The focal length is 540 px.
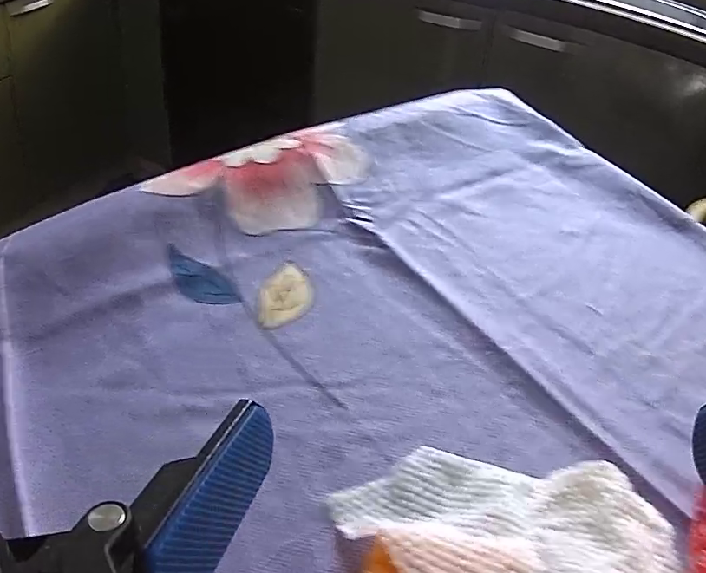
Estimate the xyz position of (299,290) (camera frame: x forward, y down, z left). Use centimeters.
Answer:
(29.7, 0.2, 3.0)

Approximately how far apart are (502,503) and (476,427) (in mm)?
46

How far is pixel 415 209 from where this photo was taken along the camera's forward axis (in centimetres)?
35.7

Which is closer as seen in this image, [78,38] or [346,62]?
[346,62]

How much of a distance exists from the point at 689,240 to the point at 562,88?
54.6 centimetres

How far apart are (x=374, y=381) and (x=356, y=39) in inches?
35.81

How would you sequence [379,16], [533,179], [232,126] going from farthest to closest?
[232,126] > [379,16] > [533,179]

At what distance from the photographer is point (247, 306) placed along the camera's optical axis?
0.29 metres

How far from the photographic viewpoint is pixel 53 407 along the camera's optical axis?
0.23m

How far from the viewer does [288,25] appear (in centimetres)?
107.2

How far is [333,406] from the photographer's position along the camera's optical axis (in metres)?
0.24

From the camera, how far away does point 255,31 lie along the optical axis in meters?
1.14

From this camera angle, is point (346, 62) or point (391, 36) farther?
point (346, 62)

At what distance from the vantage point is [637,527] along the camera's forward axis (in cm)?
15.4

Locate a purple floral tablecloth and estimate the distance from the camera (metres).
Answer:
(452, 302), 0.289 metres

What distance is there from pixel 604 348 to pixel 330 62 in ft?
3.15

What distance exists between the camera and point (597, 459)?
0.21m

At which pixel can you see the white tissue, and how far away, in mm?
(539, 553), 155 mm

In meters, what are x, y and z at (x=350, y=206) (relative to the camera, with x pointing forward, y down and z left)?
(0.352, -0.053, 0.002)
